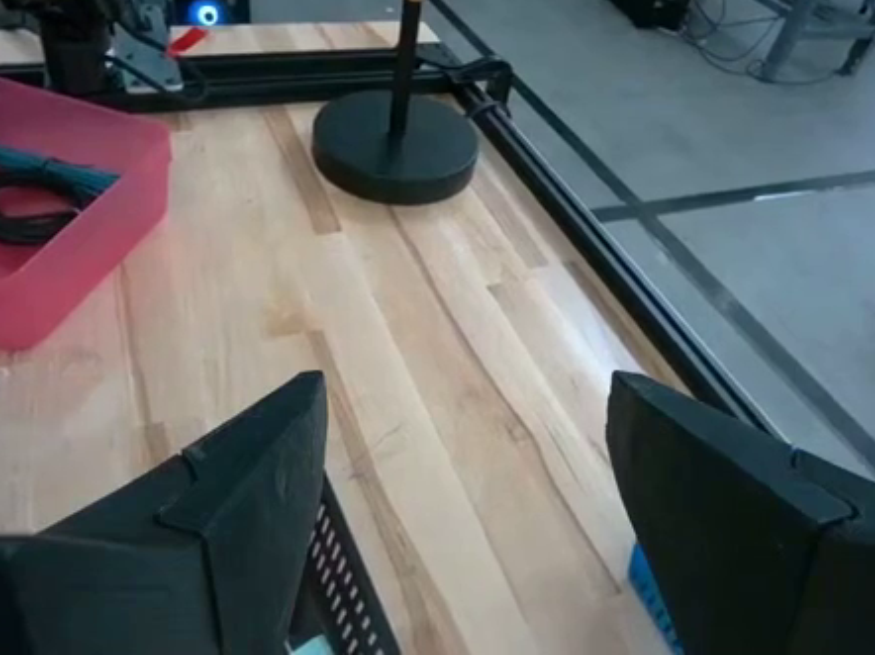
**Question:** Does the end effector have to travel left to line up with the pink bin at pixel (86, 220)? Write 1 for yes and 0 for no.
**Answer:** 1

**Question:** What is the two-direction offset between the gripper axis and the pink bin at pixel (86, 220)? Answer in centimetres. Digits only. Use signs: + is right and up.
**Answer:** -21.8, -4.1

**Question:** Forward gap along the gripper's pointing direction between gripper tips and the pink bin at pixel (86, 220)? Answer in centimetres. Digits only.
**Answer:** 29.4

